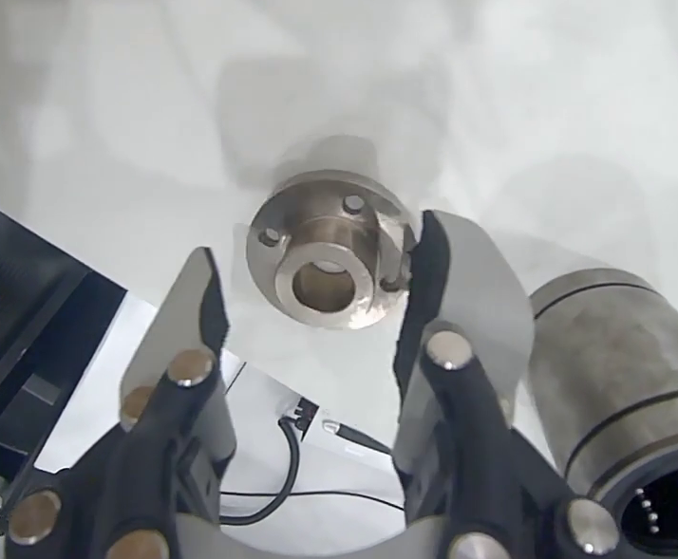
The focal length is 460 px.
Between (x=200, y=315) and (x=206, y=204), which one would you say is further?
(x=206, y=204)

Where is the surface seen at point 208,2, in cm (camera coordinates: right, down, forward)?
(-3.8, -7.9, 12.1)

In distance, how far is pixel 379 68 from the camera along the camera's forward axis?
12.6 cm

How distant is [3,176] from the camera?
0.508ft

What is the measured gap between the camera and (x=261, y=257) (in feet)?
0.437

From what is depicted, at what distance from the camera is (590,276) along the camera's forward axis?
0.147m

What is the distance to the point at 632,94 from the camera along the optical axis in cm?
12.2

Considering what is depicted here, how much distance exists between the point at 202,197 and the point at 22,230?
1.660ft

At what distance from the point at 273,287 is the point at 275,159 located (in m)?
0.041

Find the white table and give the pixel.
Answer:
(591, 8)

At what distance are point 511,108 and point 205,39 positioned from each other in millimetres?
91

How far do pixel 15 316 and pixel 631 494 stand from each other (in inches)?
24.16

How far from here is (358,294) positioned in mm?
128

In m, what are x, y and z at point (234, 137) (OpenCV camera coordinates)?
(-0.035, -0.045, 0.140)

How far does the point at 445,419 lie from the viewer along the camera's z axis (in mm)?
80

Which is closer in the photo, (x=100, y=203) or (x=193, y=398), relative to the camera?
(x=193, y=398)

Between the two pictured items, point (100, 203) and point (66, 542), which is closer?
point (66, 542)

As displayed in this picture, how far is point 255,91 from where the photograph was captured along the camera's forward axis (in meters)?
0.132
